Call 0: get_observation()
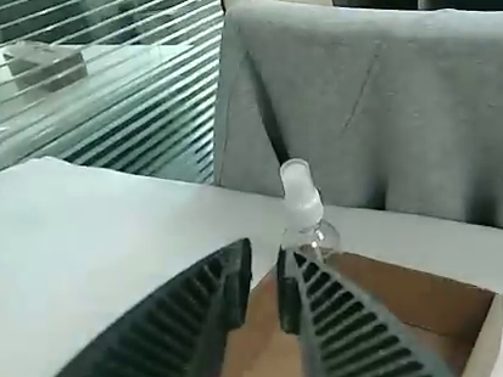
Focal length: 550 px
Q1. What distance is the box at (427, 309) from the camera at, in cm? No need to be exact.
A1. 37 centimetres.

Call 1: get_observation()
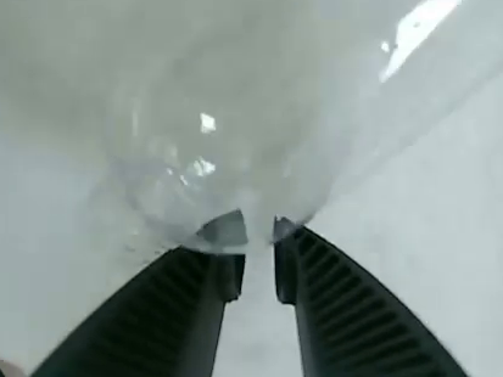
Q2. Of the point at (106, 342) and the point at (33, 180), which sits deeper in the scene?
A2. The point at (33, 180).

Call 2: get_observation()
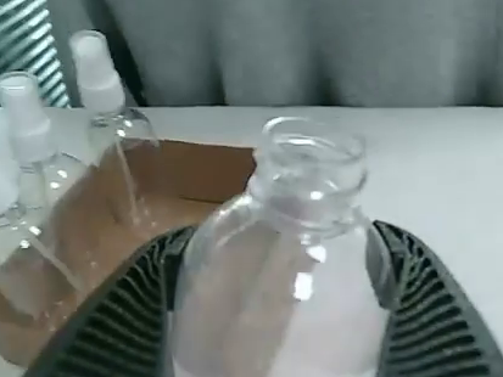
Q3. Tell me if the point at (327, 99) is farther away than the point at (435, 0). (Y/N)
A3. Y.

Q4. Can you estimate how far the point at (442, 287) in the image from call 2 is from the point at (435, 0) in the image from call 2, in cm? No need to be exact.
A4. 34 centimetres.

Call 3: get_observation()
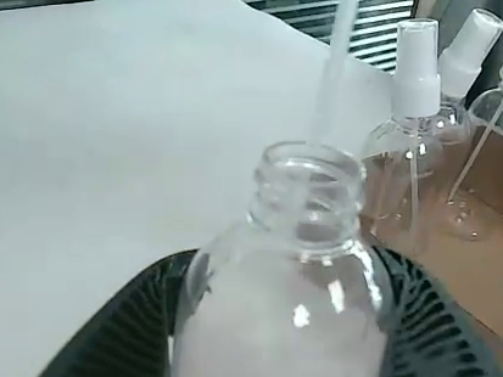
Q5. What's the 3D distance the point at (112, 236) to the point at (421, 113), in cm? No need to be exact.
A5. 20 centimetres.

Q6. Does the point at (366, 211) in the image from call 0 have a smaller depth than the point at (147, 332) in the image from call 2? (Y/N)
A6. N.

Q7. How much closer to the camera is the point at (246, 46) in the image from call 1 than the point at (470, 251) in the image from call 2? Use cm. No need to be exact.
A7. 23 centimetres.

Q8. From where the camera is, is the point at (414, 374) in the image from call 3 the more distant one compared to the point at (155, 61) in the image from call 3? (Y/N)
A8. N.

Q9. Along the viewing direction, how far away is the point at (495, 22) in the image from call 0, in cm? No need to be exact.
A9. 34 centimetres.

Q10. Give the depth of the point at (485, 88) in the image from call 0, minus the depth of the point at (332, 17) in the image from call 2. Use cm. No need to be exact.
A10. -6 centimetres.

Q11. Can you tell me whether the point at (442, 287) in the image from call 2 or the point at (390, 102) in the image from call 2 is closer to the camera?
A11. The point at (442, 287) in the image from call 2.

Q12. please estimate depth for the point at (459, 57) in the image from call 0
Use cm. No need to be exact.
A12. 36 centimetres.

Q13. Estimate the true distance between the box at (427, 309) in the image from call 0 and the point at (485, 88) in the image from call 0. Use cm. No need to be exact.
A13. 16 centimetres.

